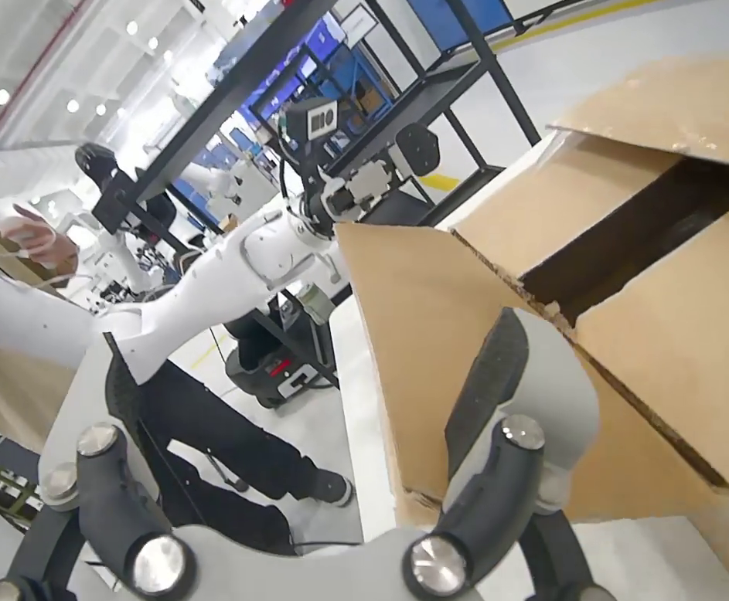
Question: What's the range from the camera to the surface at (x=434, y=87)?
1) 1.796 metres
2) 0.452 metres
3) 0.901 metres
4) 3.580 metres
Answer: 3)

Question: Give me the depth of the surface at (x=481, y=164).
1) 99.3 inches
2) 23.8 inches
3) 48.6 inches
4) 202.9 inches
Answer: 3)

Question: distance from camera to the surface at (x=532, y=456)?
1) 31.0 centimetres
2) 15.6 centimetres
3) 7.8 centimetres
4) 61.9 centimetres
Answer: 3)

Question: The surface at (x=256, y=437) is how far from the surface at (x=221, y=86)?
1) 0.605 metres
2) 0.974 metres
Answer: 2)

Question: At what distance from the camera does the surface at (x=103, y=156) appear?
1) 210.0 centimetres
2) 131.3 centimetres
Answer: 2)

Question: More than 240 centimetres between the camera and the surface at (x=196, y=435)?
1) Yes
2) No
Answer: 2)

